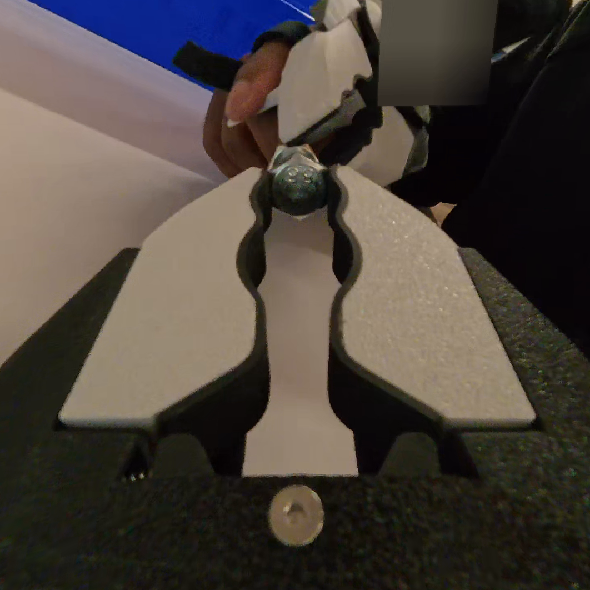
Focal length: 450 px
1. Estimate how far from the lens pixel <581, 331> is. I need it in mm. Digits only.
268
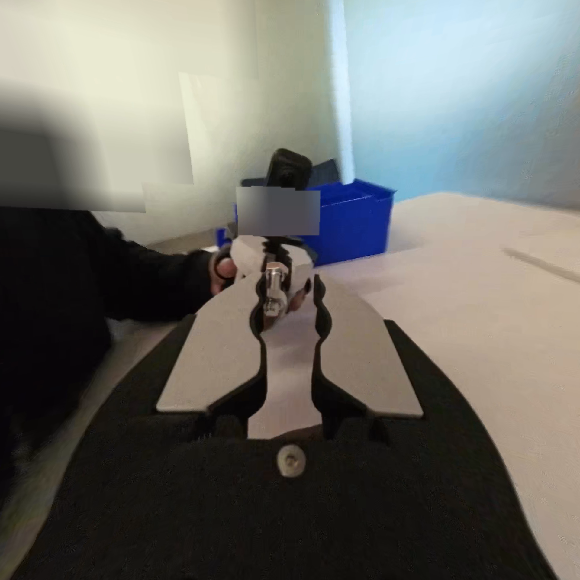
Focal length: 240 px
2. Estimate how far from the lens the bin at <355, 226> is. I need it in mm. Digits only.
385
